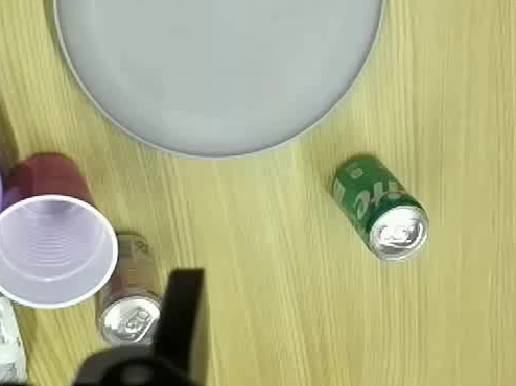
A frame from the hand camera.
If the camera pans right, does the magenta cup leave the frame later or earlier than whatever is at the centre right now?
=> Earlier.
Turn this picture through a full turn: is the magenta cup then on the right or left of it?
=> Left.
